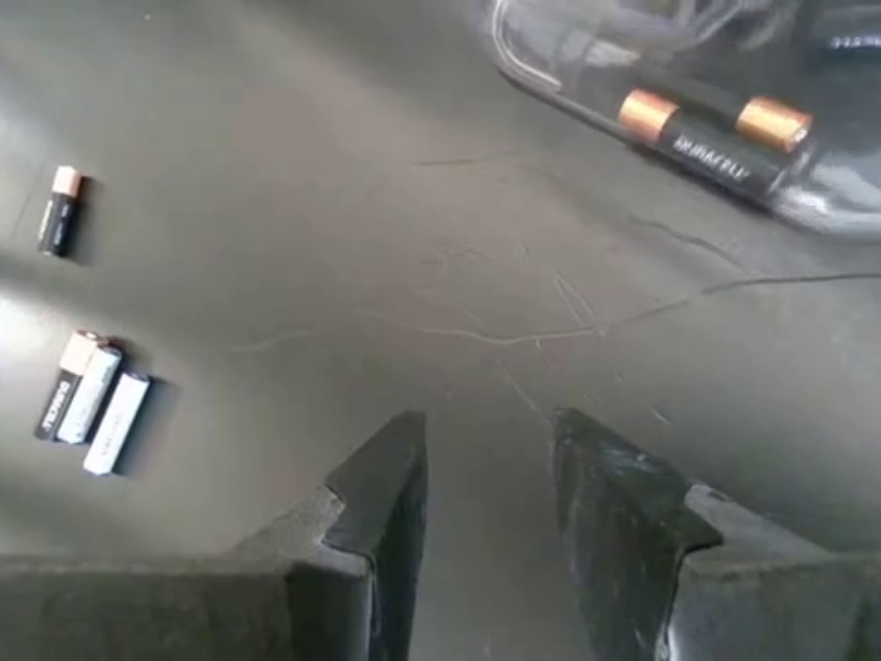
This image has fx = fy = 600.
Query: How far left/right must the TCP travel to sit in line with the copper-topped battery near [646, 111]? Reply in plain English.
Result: Around 5.2 centimetres right.
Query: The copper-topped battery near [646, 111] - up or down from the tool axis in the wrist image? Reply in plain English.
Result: Move up in the image.
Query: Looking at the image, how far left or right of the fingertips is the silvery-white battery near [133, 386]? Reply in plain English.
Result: About 12.6 centimetres left.
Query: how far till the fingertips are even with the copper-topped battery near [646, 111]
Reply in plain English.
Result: 8.0 centimetres more.
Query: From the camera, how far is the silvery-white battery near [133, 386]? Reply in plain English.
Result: It's 23.7 centimetres away.
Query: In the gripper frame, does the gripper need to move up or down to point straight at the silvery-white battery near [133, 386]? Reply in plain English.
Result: You'd move down.
